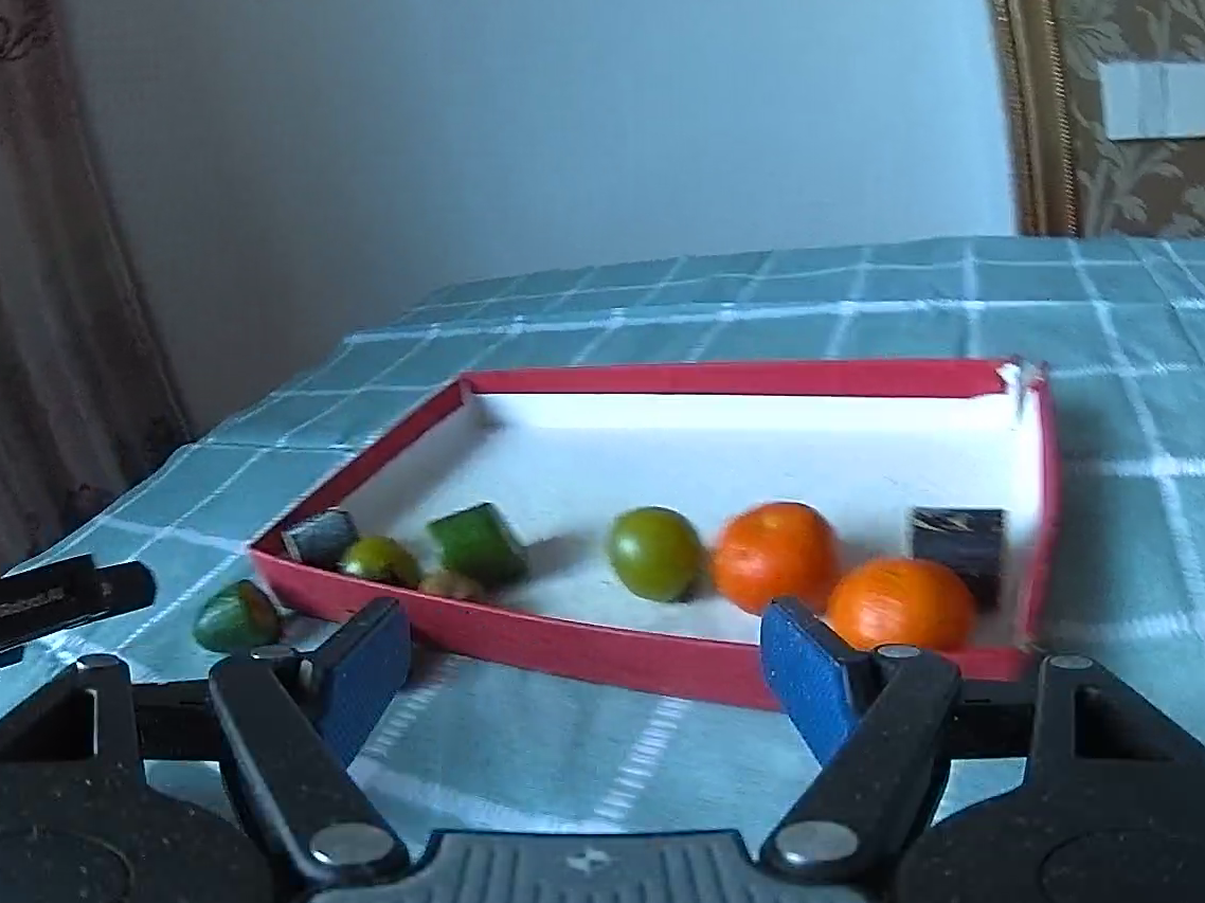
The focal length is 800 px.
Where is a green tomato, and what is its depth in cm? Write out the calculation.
Pixel: (655, 555)
Edges: (610, 530), (698, 574)
Size in pixels = √((698 − 610)² + (574 − 530)²) = 98 px
Actual size ≈ 3.6 cm
Depth = focal length × actual size ÷ size in pixels = 800 × 3.6 ÷ 98 = 29.4 cm
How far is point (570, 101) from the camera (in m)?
0.892
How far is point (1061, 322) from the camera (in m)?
0.436
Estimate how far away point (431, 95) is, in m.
0.918
